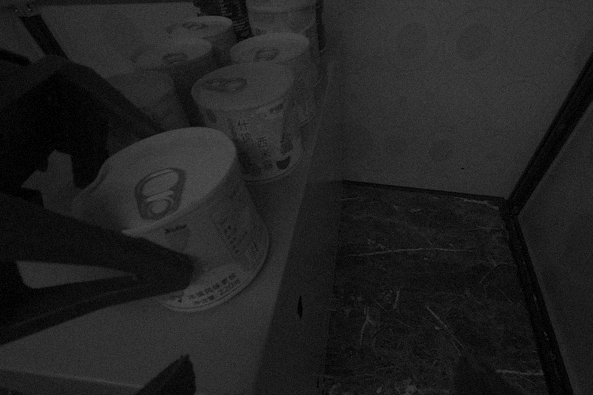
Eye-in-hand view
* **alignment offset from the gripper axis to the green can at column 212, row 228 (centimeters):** 5.2 to the left, 2.7 up
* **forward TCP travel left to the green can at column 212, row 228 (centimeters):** 4.9
